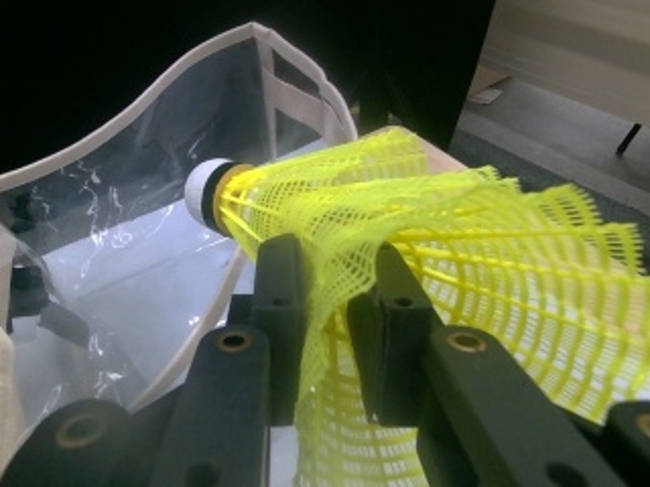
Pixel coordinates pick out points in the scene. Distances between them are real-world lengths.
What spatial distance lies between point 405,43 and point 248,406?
1.412 metres

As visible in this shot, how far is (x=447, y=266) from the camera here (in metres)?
0.169

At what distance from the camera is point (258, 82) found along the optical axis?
1.164 ft

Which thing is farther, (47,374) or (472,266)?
(47,374)

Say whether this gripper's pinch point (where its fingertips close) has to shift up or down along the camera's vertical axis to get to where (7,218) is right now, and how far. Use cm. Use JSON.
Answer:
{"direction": "up", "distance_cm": 2.3}

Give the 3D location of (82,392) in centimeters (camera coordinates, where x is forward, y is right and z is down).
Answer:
(33.8, -19.6, 12.1)

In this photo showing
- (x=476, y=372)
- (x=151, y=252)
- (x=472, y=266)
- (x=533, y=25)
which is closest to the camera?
(x=476, y=372)

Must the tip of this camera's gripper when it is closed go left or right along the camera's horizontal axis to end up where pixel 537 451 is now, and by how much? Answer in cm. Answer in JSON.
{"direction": "right", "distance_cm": 2.7}

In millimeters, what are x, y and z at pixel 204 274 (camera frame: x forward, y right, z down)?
(431, -120, 31)

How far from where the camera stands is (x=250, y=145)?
1.324ft

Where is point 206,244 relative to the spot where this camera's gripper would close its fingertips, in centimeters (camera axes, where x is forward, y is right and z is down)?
(34.7, -12.4, -0.5)

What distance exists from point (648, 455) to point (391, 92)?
1496 mm

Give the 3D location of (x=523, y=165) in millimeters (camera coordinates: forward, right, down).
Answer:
(1660, 709, -282)

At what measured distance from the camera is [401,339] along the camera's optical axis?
8.0 cm

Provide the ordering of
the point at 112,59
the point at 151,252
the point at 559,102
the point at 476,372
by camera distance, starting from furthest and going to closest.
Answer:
1. the point at 559,102
2. the point at 112,59
3. the point at 151,252
4. the point at 476,372

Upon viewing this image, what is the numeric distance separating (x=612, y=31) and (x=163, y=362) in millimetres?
1501

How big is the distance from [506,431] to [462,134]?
188.4 cm

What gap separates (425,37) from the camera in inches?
50.08

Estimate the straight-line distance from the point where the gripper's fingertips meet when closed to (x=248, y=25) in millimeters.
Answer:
267

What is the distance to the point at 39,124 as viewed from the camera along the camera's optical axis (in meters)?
0.828

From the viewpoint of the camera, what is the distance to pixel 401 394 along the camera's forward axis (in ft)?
0.273

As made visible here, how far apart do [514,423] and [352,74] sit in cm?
150.3

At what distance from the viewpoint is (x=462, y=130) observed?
1825 mm

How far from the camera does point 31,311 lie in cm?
29.5

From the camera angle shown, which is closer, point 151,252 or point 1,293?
point 1,293

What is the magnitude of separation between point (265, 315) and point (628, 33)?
1583 mm

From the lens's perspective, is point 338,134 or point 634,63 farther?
point 634,63
